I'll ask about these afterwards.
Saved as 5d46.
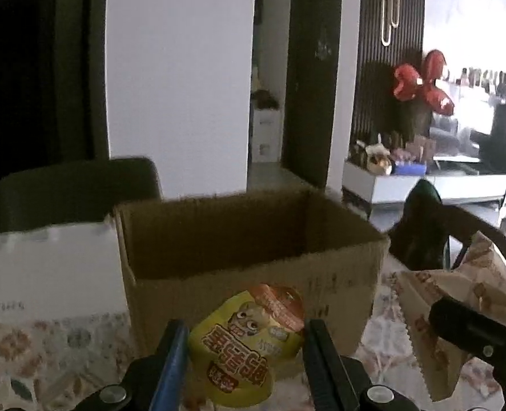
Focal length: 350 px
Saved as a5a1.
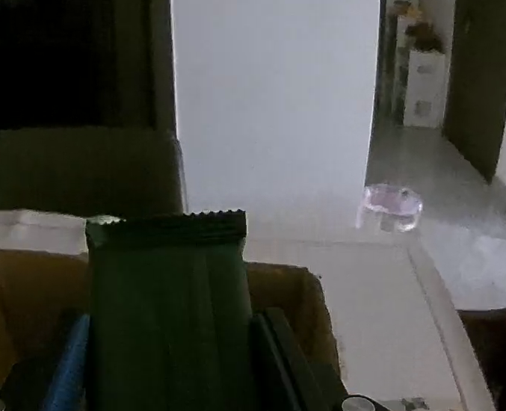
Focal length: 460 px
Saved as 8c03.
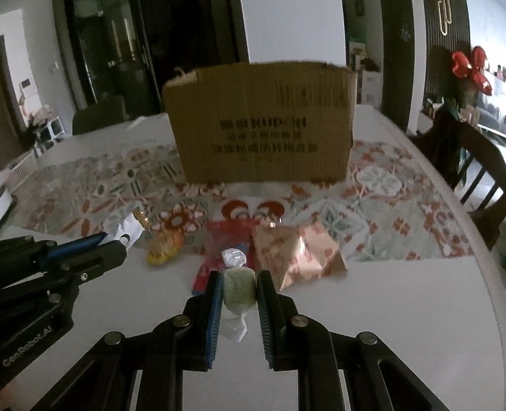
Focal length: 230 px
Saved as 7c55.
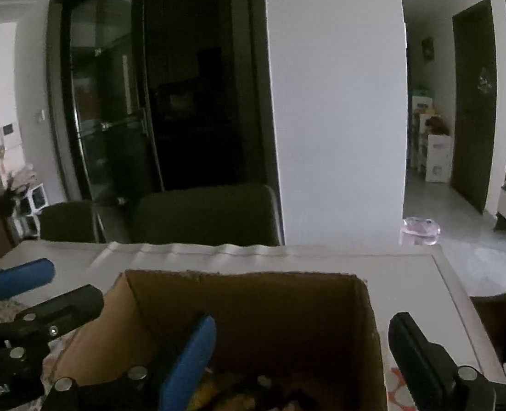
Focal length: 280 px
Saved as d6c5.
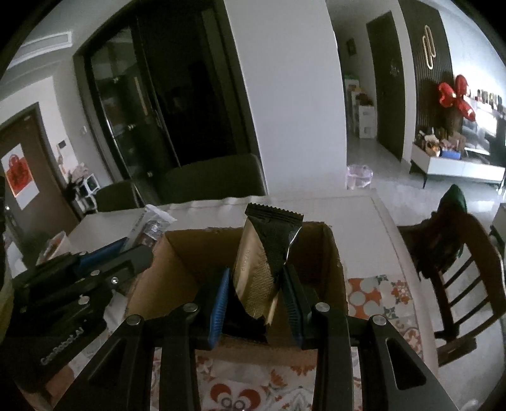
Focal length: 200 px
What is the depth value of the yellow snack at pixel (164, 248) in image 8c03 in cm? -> That's 21.3 cm.
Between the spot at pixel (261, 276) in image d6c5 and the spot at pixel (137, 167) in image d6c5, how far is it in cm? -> Approximately 195.6 cm.
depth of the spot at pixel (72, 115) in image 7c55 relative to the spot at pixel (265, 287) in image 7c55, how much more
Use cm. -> 137.0 cm.
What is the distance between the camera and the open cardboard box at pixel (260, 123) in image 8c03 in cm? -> Its depth is about 25.7 cm.
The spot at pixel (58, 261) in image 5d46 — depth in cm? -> Approximately 50.5 cm.
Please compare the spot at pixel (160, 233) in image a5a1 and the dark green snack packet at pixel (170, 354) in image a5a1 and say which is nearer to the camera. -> The dark green snack packet at pixel (170, 354) in image a5a1 is closest.
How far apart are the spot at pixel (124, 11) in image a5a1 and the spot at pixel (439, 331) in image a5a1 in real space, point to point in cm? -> It comes to 127.8 cm.
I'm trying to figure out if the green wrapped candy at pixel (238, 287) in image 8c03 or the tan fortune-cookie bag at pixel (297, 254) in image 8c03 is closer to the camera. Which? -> Closer: the green wrapped candy
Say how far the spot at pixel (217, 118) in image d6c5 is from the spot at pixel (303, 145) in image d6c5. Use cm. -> approx 66.2 cm
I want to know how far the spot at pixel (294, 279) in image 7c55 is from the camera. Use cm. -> About 22.2 cm.
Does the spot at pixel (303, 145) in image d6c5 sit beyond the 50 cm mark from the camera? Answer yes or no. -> yes
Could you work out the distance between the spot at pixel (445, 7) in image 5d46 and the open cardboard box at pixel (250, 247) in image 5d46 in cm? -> Somewhere around 319.9 cm.
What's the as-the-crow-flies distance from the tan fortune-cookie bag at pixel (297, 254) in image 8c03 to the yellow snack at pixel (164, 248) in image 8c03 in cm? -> Estimated: 12.9 cm.
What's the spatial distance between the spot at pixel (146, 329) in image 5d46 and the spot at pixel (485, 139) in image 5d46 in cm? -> I'd say 388.2 cm.
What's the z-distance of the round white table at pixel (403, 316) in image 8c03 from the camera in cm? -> Depth: 14.9 cm.
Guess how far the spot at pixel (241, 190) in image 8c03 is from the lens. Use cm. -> About 30.4 cm.
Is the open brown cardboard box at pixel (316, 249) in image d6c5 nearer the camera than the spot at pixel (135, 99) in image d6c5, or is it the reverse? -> The open brown cardboard box at pixel (316, 249) in image d6c5 is the nearer one.
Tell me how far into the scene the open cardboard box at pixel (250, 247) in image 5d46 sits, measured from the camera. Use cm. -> 41.3 cm.
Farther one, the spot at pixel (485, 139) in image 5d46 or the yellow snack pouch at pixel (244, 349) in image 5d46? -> Looks like the spot at pixel (485, 139) in image 5d46.
